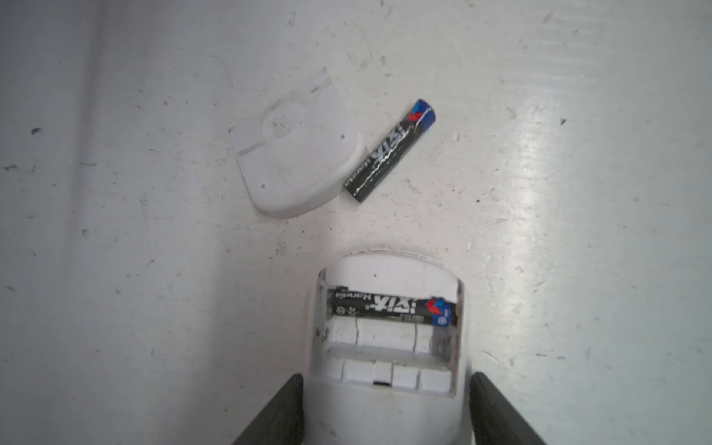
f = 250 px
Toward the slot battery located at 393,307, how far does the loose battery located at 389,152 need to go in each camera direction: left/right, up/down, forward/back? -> right: 1 millimeter, down: 51 millimeters and back: 15 millimeters
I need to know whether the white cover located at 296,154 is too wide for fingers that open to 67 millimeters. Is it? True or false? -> false
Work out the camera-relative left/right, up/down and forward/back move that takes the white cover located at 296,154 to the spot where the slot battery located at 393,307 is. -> right: 39 millimeters, down: 53 millimeters and back: 22 millimeters
